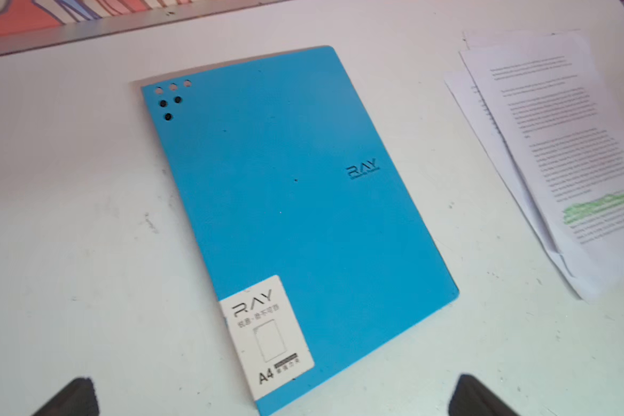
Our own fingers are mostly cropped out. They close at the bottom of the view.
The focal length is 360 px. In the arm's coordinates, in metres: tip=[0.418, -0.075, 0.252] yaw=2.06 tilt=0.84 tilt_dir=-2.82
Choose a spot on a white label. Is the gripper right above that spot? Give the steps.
White label: at (266, 333)
Where the gripper would land: (214, 362)
Gap right in the image: about 0.042 m
Gap up in the image: about 0.022 m
Image right, in the arm's axes = (cos(yaw), sin(yaw)) = (cos(2.06), sin(2.06)) = (-0.470, 0.883)
Image up, in the arm's axes = (-sin(yaw), cos(yaw)) = (-0.883, -0.470)
Move = gap right * image right + gap up * image up = 0.042 * (-0.470, 0.883) + 0.022 * (-0.883, -0.470) = (-0.039, 0.027) m
Target = tip + move = (0.418, -0.075) + (-0.039, 0.027) = (0.379, -0.048) m
Length of the move = sqrt((-0.039)^2 + 0.027^2) = 0.047 m
Lined up (within 0.02 m)? 0.047 >= 0.02, so no
